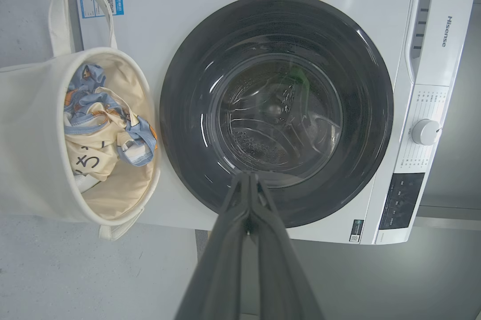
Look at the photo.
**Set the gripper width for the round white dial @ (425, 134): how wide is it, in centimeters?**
I'd put it at 5.5 cm.

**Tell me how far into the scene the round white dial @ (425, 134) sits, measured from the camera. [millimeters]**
Its depth is about 438 mm.

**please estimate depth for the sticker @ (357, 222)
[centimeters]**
Roughly 53.2 cm.

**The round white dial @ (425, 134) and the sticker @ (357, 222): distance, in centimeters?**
Best guess: 25.1 cm.

